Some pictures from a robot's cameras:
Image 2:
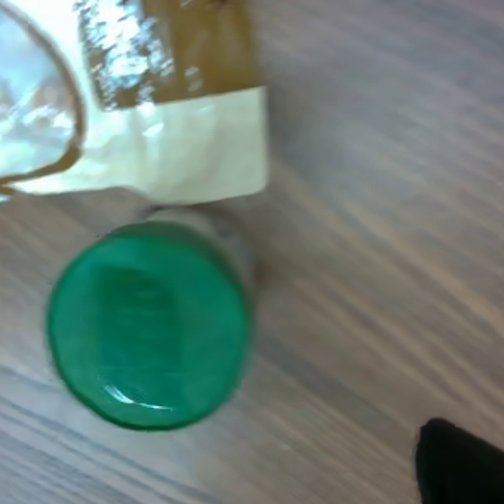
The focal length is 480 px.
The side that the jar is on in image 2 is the left.
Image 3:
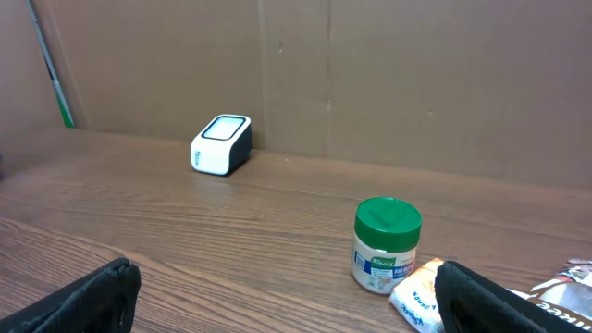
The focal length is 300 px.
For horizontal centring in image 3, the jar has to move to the left.
